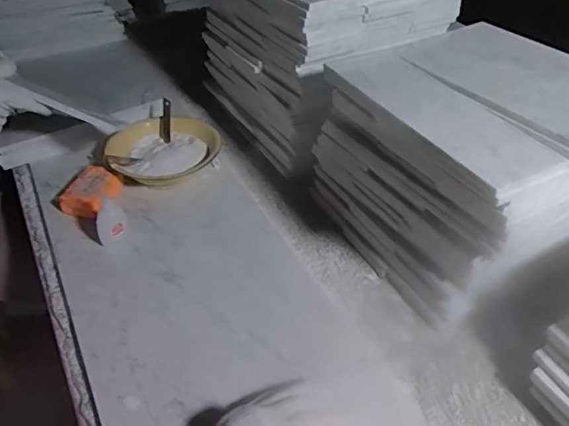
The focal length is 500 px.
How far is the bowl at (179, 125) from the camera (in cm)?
87.4
